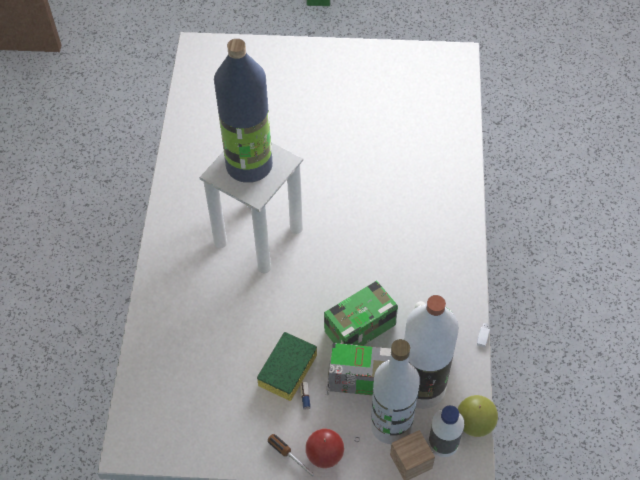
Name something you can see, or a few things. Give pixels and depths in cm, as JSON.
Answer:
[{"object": "box", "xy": [355, 367], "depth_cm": 183.0}]

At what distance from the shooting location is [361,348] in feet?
6.07

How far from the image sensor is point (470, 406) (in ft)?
5.90

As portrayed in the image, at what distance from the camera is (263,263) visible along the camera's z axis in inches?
78.81

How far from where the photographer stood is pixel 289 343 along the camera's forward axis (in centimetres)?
190.4

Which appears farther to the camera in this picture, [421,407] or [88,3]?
[88,3]

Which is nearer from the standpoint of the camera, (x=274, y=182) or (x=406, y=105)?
(x=274, y=182)

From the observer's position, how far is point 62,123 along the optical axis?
127.47 inches

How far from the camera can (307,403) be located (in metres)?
1.86

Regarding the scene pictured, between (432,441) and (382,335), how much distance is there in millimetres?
248

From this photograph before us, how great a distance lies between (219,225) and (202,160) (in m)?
0.24

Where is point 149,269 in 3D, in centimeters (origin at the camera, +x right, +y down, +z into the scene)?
(-34.2, 5.9, 204.0)

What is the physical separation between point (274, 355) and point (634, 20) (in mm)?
2179

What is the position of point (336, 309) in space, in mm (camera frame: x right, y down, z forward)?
(31, 129, 1897)

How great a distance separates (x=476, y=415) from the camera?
1.79m

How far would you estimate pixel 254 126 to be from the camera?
5.741ft

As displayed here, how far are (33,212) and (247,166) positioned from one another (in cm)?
141.4

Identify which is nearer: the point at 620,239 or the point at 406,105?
the point at 406,105
